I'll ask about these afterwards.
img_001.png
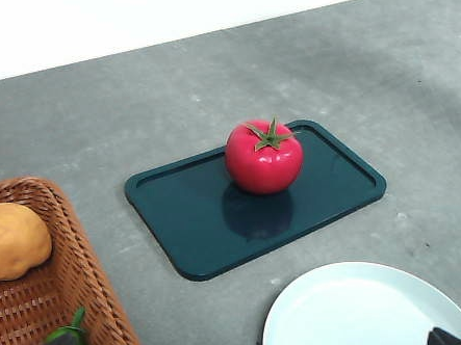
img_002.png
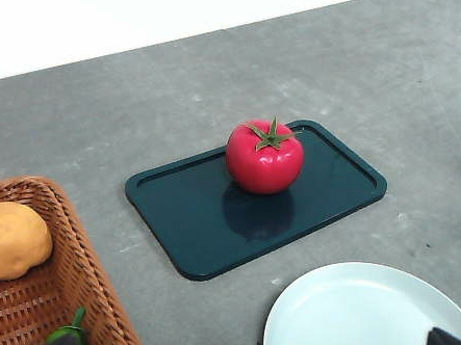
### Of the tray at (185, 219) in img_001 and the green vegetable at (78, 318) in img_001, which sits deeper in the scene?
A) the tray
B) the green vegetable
A

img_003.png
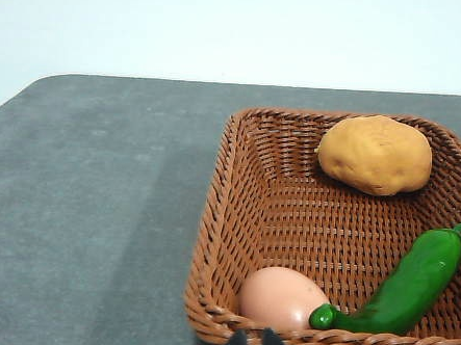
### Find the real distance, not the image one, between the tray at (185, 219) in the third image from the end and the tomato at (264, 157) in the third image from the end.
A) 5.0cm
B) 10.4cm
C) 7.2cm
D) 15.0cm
B

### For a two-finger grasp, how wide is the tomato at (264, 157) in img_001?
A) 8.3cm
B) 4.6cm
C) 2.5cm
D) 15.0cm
A

